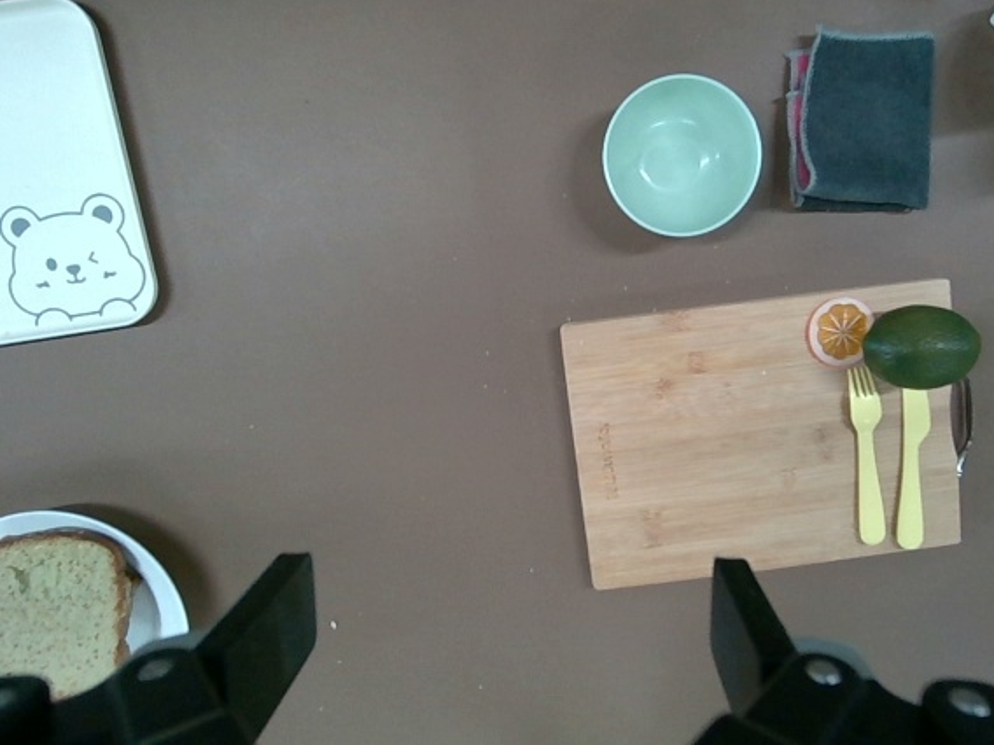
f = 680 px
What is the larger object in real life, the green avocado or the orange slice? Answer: the green avocado
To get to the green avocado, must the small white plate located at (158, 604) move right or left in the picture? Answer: right
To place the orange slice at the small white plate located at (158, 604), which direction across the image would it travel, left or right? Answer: left
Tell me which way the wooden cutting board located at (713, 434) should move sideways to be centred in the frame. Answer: left
